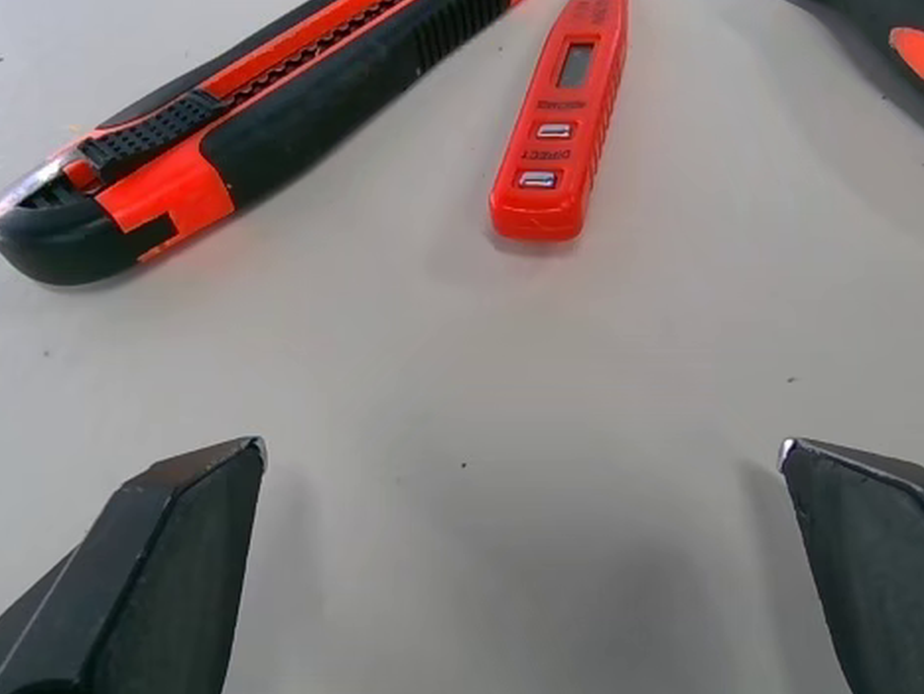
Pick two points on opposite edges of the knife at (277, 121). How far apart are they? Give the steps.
Actual span ~ 3.0 cm
Edge pixels: (234, 48), (305, 169)
Span in pixels = sqrt((305 - 234)**2 + (169 - 48)**2) = 140 px
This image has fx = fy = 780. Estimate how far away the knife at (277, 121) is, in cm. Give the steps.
Depth = focal length * actual span / span in pixels = 780 * 3.0 / 140 = 16.7 cm
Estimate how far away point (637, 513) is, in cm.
11.3
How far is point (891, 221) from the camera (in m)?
0.14
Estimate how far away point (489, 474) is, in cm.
12.0
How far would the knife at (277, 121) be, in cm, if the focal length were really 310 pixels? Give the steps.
Depth = focal length * actual span / span in pixels = 310 * 3.0 / 140 = 6.6 cm
